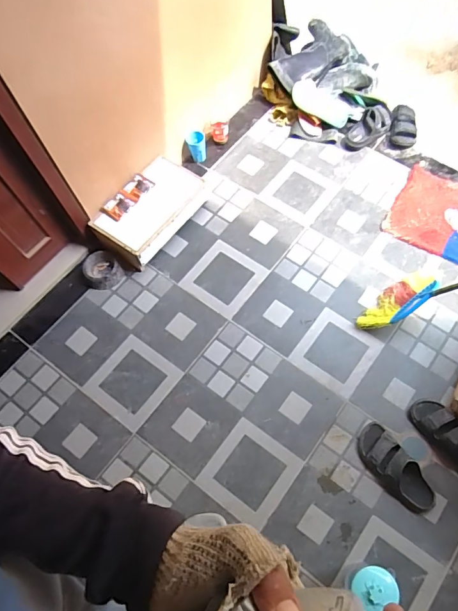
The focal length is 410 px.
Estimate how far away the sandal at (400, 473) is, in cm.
127.1
